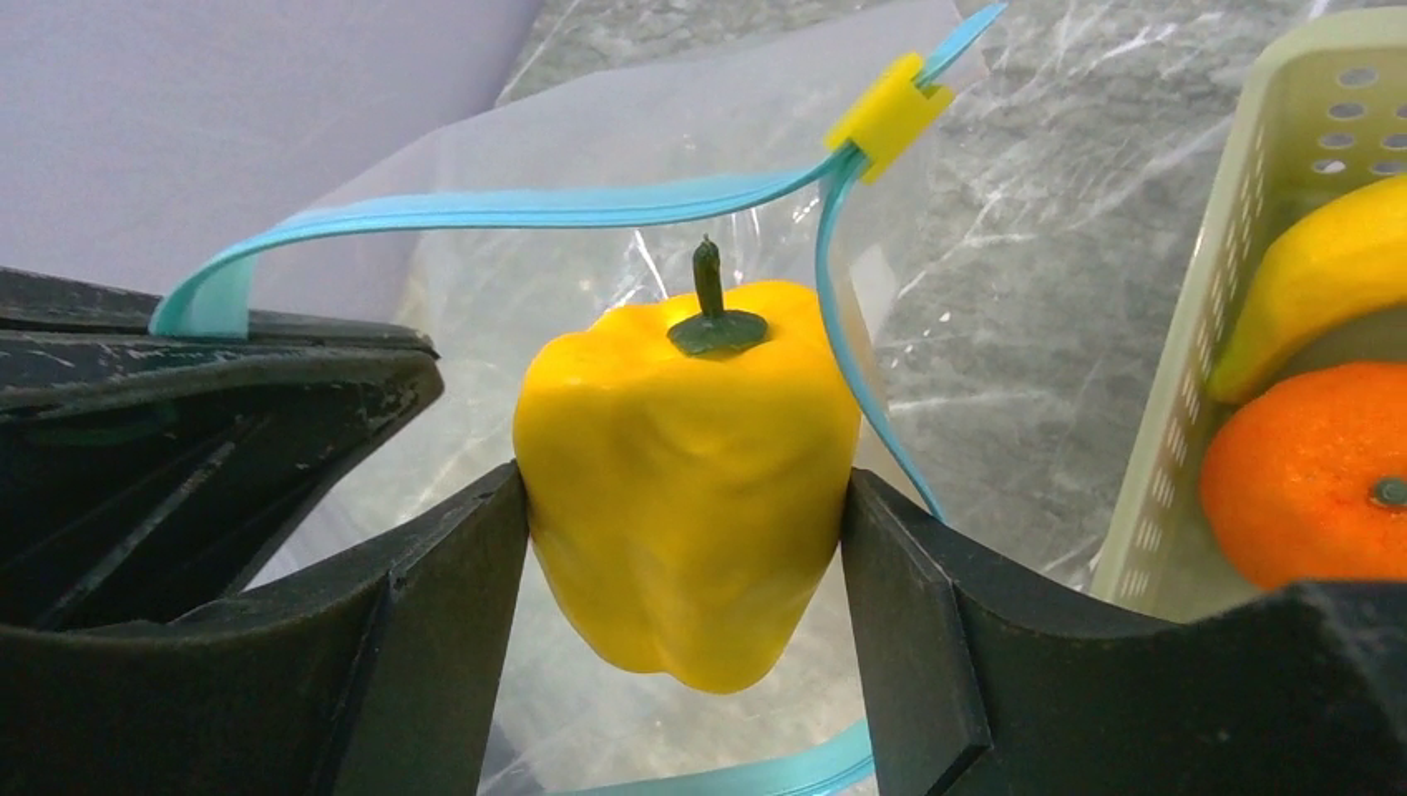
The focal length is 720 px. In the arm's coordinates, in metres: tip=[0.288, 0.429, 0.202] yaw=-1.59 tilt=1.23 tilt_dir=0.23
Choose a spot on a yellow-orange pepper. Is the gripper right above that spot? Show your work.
Yellow-orange pepper: pixel (686, 422)
Where the gripper would land: (688, 484)
Gap right in the picture ≈ 0.018 m
Gap up in the picture ≈ 0.005 m
Picture right, in the arm's axes = (cos(yaw), sin(yaw)) = (cos(-1.59), sin(-1.59)) = (-0.019, -1.000)
Picture up, in the arm's axes = (-sin(yaw), cos(yaw)) = (1.000, -0.019)
Move = gap right * picture right + gap up * picture up = 0.018 * (-0.019, -1.000) + 0.005 * (1.000, -0.019) = (0.005, -0.018) m
Target = tip + move = (0.288, 0.429) + (0.005, -0.018) = (0.293, 0.411) m
Length of the move = sqrt(0.005^2 + (-0.018)^2) = 0.019 m
Lined up (within 0.02 m)? 0.019 < 0.02, so yes
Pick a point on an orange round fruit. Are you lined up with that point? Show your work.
Orange round fruit: pixel (1301, 490)
Where the gripper would land: (688, 484)
Gap right in the picture ≈ 0.108 m
Gap up in the picture ≈ 0.003 m
Picture right, in the arm's axes = (cos(yaw), sin(yaw)) = (cos(-1.59), sin(-1.59)) = (-0.019, -1.000)
Picture up, in the arm's axes = (-sin(yaw), cos(yaw)) = (1.000, -0.019)
Move = gap right * picture right + gap up * picture up = 0.108 * (-0.019, -1.000) + 0.003 * (1.000, -0.019) = (0.001, -0.108) m
Target = tip + move = (0.288, 0.429) + (0.001, -0.108) = (0.289, 0.321) m
Length of the move = sqrt(0.001^2 + (-0.108)^2) = 0.108 m
Lined up (within 0.02 m)? 0.108 >= 0.02, so no
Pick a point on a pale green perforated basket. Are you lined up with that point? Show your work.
Pale green perforated basket: pixel (1316, 140)
Where the gripper would land: (688, 484)
Gap right in the picture ≈ 0.133 m
Gap up in the picture ≈ 0.113 m
Picture right, in the arm's axes = (cos(yaw), sin(yaw)) = (cos(-1.59), sin(-1.59)) = (-0.019, -1.000)
Picture up, in the arm's axes = (-sin(yaw), cos(yaw)) = (1.000, -0.019)
Move = gap right * picture right + gap up * picture up = 0.133 * (-0.019, -1.000) + 0.113 * (1.000, -0.019) = (0.110, -0.135) m
Target = tip + move = (0.288, 0.429) + (0.110, -0.135) = (0.398, 0.294) m
Length of the move = sqrt(0.110^2 + (-0.135)^2) = 0.174 m
Lined up (within 0.02 m)? 0.174 >= 0.02, so no
